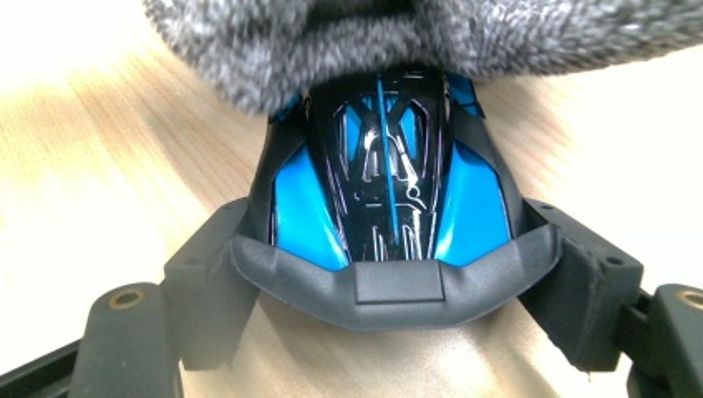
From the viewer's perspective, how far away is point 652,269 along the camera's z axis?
0.104 metres

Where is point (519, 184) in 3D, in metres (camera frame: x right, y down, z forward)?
(0.056, -0.005, 0.119)

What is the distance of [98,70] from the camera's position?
14.9cm

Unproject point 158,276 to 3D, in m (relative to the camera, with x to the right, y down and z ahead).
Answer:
(-0.056, 0.023, 0.104)

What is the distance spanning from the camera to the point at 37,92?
0.470 ft

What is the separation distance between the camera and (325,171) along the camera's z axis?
7.7 centimetres

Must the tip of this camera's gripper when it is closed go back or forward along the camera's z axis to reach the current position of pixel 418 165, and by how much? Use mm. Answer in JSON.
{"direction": "back", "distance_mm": 37}

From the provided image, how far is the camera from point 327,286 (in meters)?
0.061

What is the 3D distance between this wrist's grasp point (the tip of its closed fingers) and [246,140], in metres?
0.057

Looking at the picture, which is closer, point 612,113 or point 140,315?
point 140,315

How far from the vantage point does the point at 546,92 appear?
0.461 ft

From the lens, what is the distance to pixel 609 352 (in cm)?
6.5

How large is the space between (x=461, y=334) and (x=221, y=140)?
0.101m

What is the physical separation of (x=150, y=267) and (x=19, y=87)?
106 mm

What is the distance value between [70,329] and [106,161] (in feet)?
0.186

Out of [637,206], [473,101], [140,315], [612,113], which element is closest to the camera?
[140,315]

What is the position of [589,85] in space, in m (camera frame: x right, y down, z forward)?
(0.095, -0.045, 0.142)

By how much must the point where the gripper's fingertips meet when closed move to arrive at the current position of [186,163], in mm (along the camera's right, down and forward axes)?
(-66, -19, 12)

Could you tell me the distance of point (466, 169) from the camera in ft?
0.256

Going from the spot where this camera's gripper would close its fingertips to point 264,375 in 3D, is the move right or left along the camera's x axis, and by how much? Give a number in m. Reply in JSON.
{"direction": "left", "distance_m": 0.031}

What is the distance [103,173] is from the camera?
4.84 inches

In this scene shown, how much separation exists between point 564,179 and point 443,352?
71 mm

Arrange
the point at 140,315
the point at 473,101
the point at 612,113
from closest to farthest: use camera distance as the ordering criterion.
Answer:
the point at 140,315 < the point at 473,101 < the point at 612,113

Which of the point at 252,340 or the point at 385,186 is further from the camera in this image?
the point at 252,340

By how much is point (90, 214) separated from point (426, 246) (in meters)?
0.108

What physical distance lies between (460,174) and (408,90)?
2.2 cm

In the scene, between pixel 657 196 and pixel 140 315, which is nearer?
pixel 140 315
